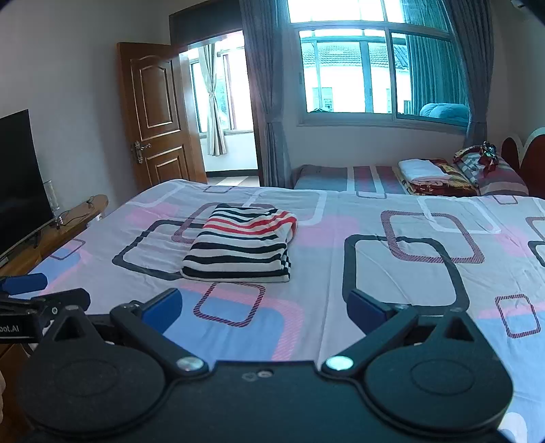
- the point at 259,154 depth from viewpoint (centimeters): 224
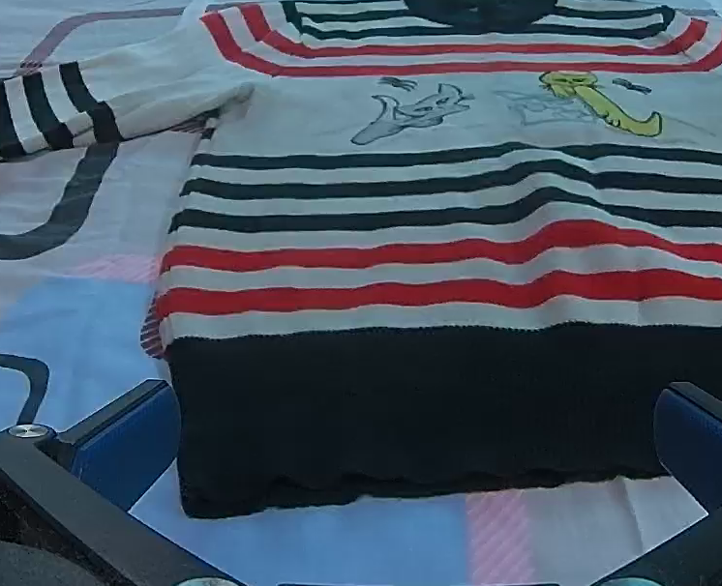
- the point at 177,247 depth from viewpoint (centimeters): 41
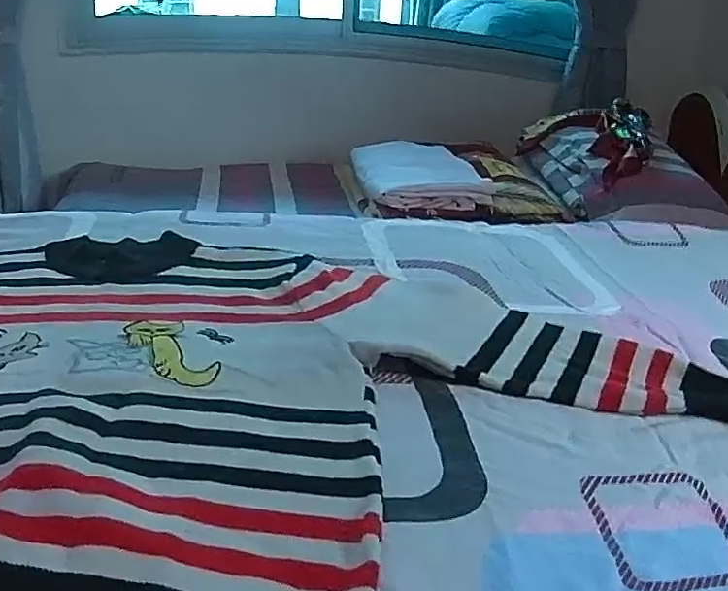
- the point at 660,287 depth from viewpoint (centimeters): 82
